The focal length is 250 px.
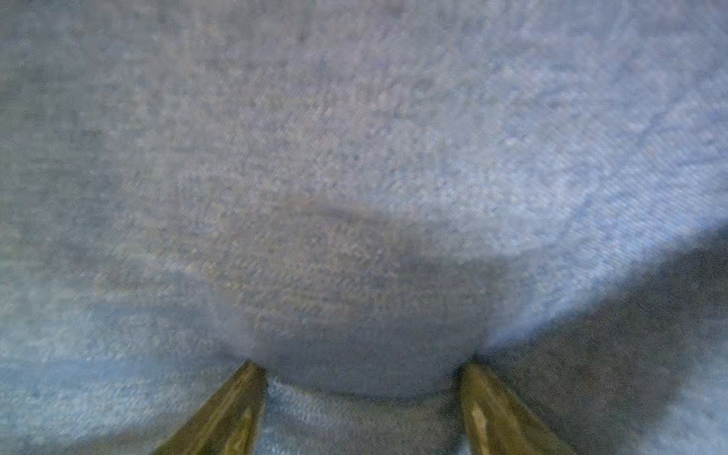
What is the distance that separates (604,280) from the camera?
0.079 m

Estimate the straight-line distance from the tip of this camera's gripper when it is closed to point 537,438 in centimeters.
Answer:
5.4

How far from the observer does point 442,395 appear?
0.310 feet

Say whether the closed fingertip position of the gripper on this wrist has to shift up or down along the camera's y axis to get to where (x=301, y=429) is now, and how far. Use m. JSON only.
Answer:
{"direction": "down", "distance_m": 0.019}

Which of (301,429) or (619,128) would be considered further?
(301,429)

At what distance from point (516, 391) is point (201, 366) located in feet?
0.367

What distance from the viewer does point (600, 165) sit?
69mm

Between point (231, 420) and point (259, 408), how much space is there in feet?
0.067

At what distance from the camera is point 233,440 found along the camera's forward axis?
0.249 ft

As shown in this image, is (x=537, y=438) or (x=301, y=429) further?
(x=301, y=429)

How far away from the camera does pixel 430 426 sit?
0.305ft

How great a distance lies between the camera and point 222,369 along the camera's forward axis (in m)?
0.094

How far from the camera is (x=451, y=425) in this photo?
0.093 metres

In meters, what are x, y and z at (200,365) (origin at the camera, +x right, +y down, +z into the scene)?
(-0.060, 0.048, 0.094)

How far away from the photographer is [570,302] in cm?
8.3

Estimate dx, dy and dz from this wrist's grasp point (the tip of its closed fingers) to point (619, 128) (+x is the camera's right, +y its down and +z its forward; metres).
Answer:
(0.068, -0.075, -0.027)

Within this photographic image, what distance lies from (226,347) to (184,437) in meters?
0.033

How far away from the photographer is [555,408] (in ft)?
0.268

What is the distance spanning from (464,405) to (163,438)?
112mm

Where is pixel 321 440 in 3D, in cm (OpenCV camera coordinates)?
(-1.5, 7.2, 9.1)

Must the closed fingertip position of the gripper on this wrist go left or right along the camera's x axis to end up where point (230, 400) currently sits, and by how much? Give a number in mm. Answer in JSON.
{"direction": "left", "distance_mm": 37}

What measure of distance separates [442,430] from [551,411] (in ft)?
0.119

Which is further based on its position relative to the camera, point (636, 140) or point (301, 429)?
point (301, 429)

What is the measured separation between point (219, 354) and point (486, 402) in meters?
0.091

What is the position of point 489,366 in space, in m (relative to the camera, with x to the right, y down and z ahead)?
(0.044, 0.046, 0.089)
